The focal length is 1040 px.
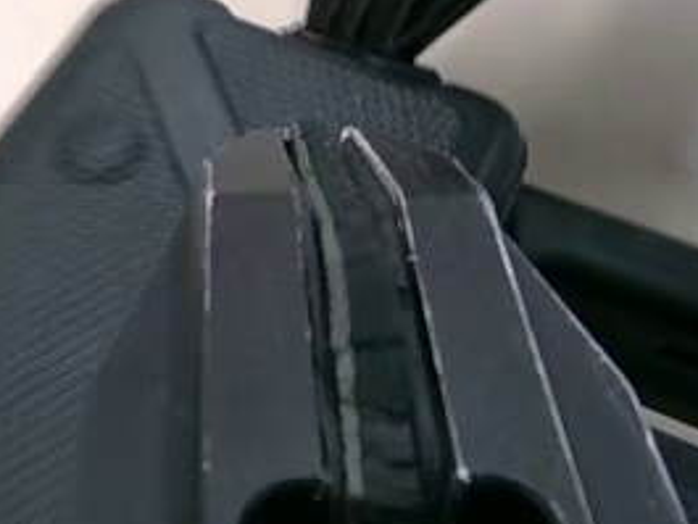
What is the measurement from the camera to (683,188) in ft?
0.670

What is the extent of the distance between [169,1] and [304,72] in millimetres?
25

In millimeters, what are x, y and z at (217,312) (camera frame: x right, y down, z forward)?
(-8, 3, 63)

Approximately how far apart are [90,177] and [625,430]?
0.092 metres

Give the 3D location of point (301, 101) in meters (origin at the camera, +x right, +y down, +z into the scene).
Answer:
(-0.007, -0.022, 0.142)

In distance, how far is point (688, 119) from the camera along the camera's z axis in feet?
0.713

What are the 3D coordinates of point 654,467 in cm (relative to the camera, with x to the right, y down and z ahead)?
(1.7, 1.2, 6.1)

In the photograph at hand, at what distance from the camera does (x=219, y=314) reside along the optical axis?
63 mm

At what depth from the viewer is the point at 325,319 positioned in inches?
2.54

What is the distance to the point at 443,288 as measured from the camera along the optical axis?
0.066m

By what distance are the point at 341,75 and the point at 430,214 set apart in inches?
3.25

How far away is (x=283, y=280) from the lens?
0.065 metres

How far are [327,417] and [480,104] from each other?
100 mm

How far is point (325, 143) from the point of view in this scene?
82mm

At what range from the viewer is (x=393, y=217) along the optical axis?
7.2cm

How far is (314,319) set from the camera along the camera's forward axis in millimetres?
64
